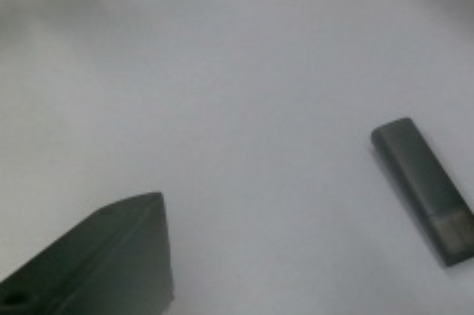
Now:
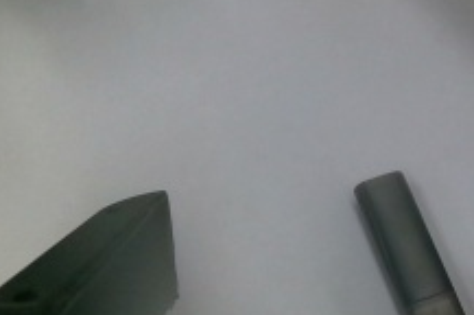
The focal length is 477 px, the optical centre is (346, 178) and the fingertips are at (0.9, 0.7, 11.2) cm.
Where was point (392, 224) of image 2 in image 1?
[405, 158]
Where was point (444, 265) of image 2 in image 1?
[456, 187]
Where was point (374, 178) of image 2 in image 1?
[388, 123]
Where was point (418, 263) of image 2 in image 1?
[432, 186]
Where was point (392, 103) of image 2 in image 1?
[396, 70]
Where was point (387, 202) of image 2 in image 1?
[400, 141]
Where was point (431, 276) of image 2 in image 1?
[445, 194]
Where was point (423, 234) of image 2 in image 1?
[434, 164]
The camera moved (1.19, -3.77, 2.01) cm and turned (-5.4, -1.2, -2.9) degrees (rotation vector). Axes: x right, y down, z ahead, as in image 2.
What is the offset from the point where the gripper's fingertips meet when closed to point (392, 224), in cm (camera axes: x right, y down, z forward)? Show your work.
In image 1: (405, 158)
Lens distortion: small
With the camera's turn undone = (405, 158) rotated by (5.4, 1.2, 2.9) degrees = (418, 116)
Parallax in y = 116 − 224 = -108 px
Pixels from centre = 116 − 178 = -62 px
Depth = (focal length × move down − pixels from centre × move ahead) ÷ parallax = (477 × (-3.77) − (-62) × 2.01) ÷ (-108) = (-1798.29 − (-124.62)) ÷ (-108) = -1673.67 ÷ (-108) = 15.5 cm
Right of the camera = (x − centre x) × depth ÷ focal length = (392 − 346) × 15.5 ÷ 477 = 1.5 cm
Down from the camera = (y − centre y) × depth ÷ focal length = (224 − 178) × 15.5 ÷ 477 = 1.5 cm
Offset = (right, down, depth) − fingertips = (1.5, 1.5, 15.5) − (0.9, 0.7, 11.2) = (0.6, 0.8, 4.3) cm
Between the fingers? no
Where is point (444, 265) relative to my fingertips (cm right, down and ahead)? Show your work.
In image 1: (456, 187)
Lens distortion: small
With the camera's turn undone = (456, 187) rotated by (5.4, 1.2, 2.9) degrees = (467, 148)
Parallax in y = 148 − 265 = -117 px
Pixels from centre = 148 − 178 = -30 px
Depth = (focal length × move down − pixels from centre × move ahead) ÷ parallax = (477 × (-3.77) − (-30) × 2.01) ÷ (-117) = (-1798.29 − (-60.3)) ÷ (-117) = -1737.99 ÷ (-117) = 14.9 cm
Right of the camera = (x − centre x) × depth ÷ focal length = (444 − 346) × 14.9 ÷ 477 = 3.1 cm
Down from the camera = (y − centre y) × depth ÷ focal length = (265 − 178) × 14.9 ÷ 477 = 2.7 cm
Offset = (right, down, depth) − fingertips = (3.1, 2.7, 14.9) − (0.9, 0.7, 11.2) = (2.2, 2.0, 3.7) cm
Between the fingers? no
